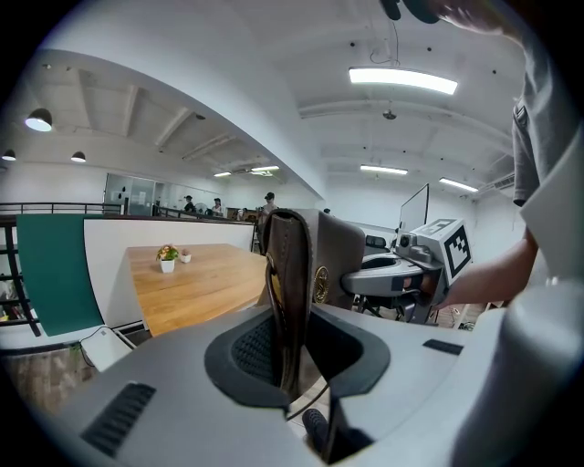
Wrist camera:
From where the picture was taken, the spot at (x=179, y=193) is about 17.2 feet away.
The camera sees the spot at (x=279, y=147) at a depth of 7.1 feet.
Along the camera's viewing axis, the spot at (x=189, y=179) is 17.5 feet out.
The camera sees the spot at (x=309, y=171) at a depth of 11.1 feet.
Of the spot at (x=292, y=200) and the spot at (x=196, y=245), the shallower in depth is the spot at (x=196, y=245).
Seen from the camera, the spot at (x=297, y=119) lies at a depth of 7.9 feet.
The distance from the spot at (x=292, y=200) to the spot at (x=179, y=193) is 17.3 feet.
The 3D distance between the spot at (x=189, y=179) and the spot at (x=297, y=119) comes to 18.7 feet.
